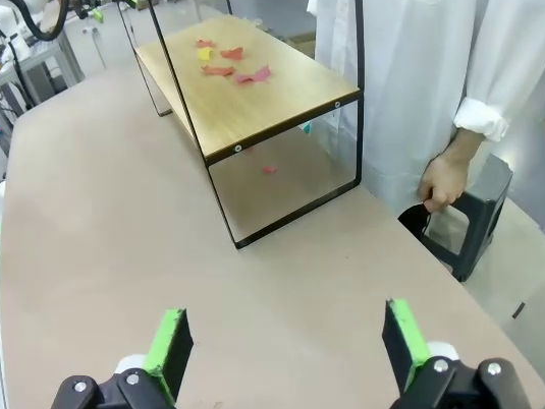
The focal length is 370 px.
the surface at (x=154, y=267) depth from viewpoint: 48.4 centimetres
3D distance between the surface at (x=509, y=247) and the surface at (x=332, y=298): 123.6 centimetres
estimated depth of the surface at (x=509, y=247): 127.2 centimetres
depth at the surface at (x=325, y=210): 51.4 centimetres
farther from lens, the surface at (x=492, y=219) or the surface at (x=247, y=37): the surface at (x=492, y=219)
